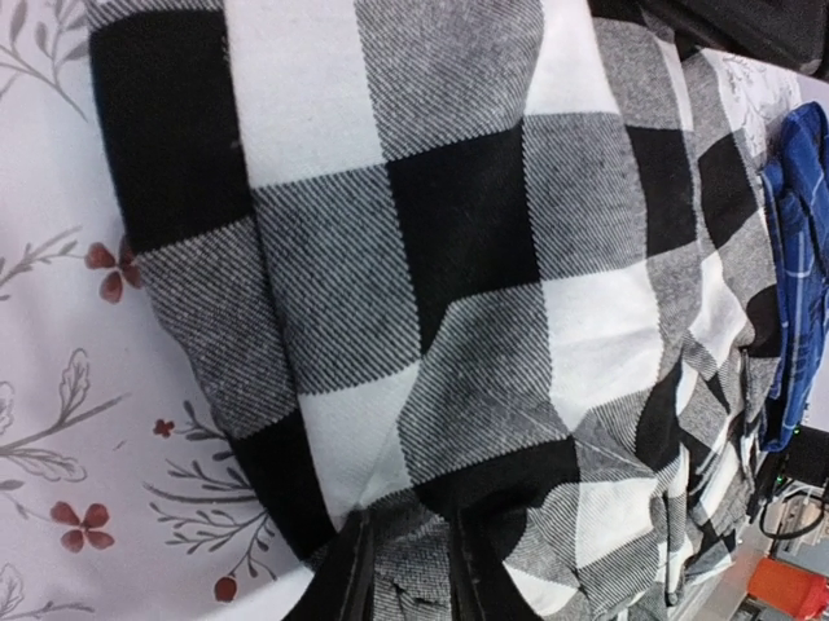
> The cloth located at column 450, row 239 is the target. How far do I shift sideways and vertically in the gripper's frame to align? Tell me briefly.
It's 0.7 cm to the right and 6.3 cm up.
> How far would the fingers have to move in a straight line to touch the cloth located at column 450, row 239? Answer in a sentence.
The distance from the fingertips to the cloth located at column 450, row 239 is 6.5 cm.
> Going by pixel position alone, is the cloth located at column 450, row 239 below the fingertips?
No.
